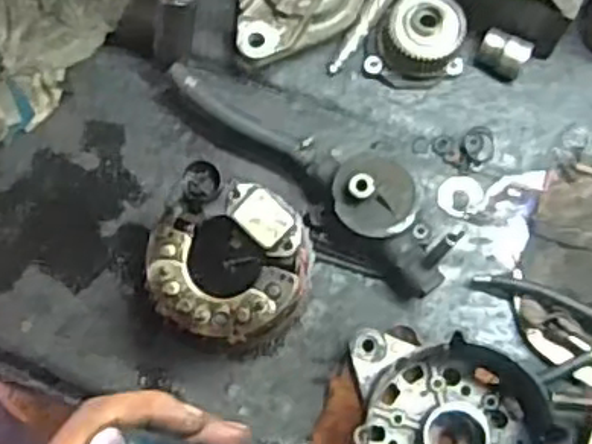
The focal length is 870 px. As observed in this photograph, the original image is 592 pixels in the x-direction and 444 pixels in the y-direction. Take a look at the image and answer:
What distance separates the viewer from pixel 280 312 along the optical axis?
62.6cm

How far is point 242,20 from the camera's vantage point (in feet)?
2.30

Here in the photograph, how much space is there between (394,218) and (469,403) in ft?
0.48

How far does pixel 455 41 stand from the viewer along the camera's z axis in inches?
27.59

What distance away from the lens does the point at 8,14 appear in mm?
724

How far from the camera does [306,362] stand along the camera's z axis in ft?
2.22

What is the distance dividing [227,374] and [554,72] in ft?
1.21

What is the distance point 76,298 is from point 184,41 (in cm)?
22.2

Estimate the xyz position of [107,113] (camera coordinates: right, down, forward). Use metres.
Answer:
(-0.157, -0.091, 0.733)

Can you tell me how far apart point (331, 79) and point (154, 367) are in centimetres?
27.6

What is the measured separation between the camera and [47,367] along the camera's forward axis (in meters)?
0.68

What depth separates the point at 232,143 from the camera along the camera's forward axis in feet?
2.36

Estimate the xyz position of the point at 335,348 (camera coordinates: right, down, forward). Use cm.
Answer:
(3.1, 9.9, 67.7)

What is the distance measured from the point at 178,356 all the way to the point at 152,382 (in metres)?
0.03

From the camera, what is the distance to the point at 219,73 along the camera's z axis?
738 mm

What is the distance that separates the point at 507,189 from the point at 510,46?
0.387 ft

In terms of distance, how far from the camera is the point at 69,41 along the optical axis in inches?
29.24

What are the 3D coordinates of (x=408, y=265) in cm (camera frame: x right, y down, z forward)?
(8.5, 3.2, 65.1)
